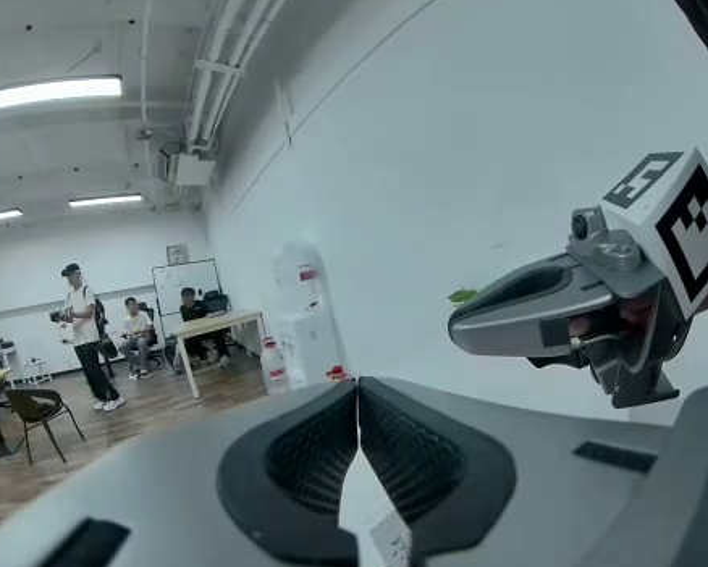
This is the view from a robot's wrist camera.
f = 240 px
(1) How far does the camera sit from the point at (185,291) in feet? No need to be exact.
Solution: Looks like 10 feet.
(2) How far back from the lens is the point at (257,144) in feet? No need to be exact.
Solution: Looks like 6 feet.
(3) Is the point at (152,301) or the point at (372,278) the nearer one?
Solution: That would be the point at (372,278).
